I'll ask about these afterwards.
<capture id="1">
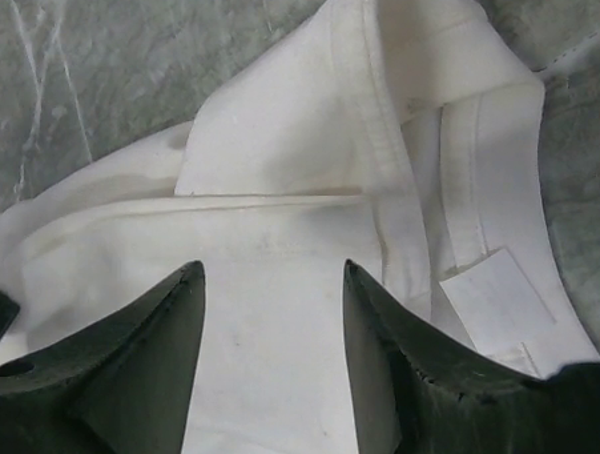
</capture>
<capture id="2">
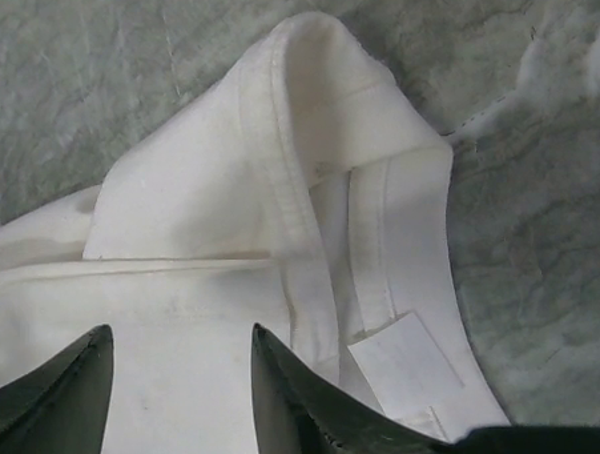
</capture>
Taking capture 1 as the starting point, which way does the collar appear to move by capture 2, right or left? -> Left.
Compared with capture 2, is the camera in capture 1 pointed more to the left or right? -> Left.
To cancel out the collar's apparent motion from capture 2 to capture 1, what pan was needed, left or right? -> Right.
